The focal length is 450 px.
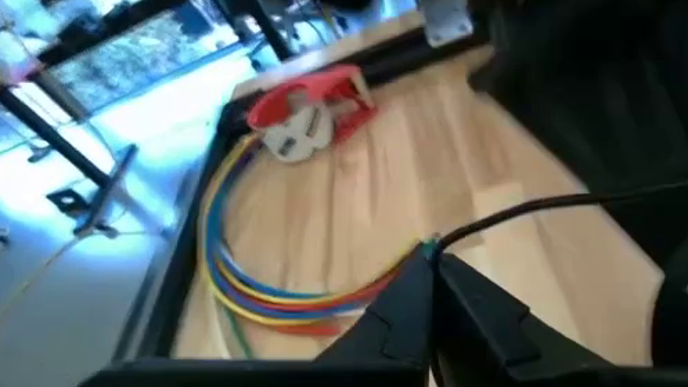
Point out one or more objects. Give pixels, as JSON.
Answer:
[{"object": "cord", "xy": [449, 239]}]

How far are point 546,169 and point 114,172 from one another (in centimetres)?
296.0

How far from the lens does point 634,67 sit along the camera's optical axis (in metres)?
0.093

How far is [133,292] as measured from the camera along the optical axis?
1.946 metres

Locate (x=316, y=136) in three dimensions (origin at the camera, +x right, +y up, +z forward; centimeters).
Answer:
(-2.9, 6.1, 48.6)

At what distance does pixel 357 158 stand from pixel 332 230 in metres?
0.094

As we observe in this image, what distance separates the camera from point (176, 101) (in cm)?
337.4

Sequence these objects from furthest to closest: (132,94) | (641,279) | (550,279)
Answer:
1. (132,94)
2. (550,279)
3. (641,279)

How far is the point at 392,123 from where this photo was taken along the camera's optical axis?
0.477 metres

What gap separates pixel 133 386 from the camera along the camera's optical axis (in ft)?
0.118

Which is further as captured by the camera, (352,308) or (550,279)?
(352,308)

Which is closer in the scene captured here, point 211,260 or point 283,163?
point 211,260

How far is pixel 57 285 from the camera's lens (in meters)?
2.264

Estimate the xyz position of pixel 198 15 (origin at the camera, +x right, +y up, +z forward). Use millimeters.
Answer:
(-1035, 1275, 3320)

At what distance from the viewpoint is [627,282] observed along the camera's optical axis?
254mm

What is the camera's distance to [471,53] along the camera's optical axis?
502 millimetres

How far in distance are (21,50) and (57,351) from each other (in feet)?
3.981

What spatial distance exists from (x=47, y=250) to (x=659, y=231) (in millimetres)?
3020
